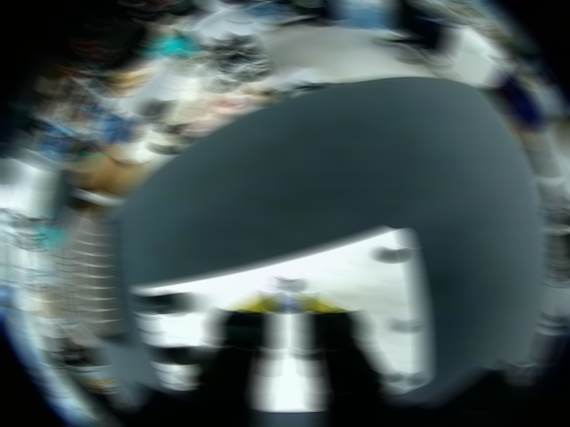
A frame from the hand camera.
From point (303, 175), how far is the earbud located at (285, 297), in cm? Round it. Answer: 11 cm.
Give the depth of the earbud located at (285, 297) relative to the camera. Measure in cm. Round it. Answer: 10 cm.
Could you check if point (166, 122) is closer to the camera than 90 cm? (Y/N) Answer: Y.
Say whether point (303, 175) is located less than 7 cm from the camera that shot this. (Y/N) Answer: N.
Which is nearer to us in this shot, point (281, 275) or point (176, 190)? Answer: Point (281, 275).
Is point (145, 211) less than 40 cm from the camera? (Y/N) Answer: Y.
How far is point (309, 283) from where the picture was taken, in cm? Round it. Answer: 14 cm.
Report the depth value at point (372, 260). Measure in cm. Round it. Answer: 13 cm.
